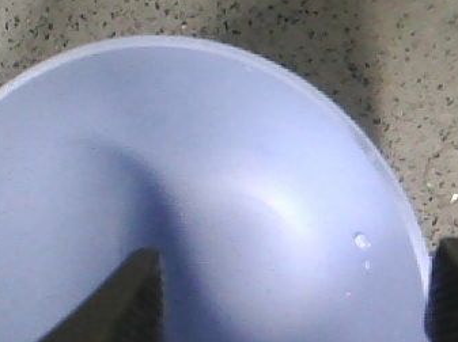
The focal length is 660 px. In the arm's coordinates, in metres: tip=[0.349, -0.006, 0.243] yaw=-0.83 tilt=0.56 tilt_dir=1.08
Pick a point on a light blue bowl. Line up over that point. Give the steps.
Light blue bowl: pixel (185, 147)
Spot straight below the gripper: (365, 259)
Offset right in the picture ~ -0.058 m
Offset up in the picture ~ 0.038 m
Picture right, in the arm's axes = (cos(yaw), sin(yaw)) = (cos(-0.83), sin(-0.83)) = (0.675, -0.738)
Picture up, in the arm's axes = (-sin(yaw), cos(yaw)) = (0.738, 0.675)
Move = offset right * picture right + offset up * picture up = -0.058 * (0.675, -0.738) + 0.038 * (0.738, 0.675) = (-0.011, 0.068) m
Target = tip + move = (0.349, -0.006) + (-0.011, 0.068) = (0.338, 0.062) m
Length of the move = sqrt((-0.011)**2 + 0.068**2) = 0.069 m
Already lined up (within 0.02 m)? 0.069 >= 0.02, so no
